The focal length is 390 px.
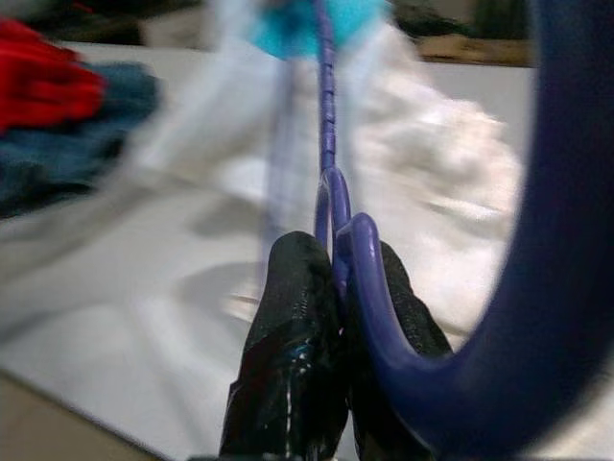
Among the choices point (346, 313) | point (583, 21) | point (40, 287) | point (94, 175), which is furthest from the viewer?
point (94, 175)

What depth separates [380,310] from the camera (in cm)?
6.5

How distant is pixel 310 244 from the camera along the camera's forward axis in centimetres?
7.9

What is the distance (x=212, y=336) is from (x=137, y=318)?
0.058m

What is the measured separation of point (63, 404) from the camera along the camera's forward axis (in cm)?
21.9

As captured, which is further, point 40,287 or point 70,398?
point 40,287

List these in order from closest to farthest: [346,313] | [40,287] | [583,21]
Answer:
[583,21] < [346,313] < [40,287]

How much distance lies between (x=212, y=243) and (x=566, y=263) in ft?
0.938

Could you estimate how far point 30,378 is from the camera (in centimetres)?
23.3

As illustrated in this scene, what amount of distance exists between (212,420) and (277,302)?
0.563 ft

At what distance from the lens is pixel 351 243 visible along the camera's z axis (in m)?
0.078

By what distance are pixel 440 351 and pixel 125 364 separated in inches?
8.83

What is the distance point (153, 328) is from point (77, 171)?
0.726 feet

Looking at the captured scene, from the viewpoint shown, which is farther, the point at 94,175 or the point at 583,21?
the point at 94,175

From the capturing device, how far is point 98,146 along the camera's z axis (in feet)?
1.363

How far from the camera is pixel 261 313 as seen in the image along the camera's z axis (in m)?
0.067

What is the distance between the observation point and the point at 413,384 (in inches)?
2.54

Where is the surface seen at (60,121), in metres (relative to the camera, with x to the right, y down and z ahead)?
(-0.276, -0.120, 0.429)

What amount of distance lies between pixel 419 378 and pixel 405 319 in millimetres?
10

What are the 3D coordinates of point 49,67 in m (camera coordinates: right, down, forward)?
(-0.282, -0.177, 0.419)

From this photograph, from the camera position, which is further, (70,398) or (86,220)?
(86,220)

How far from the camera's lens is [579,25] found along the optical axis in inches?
1.91

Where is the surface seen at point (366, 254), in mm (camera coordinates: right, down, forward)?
(11, 5, 73)
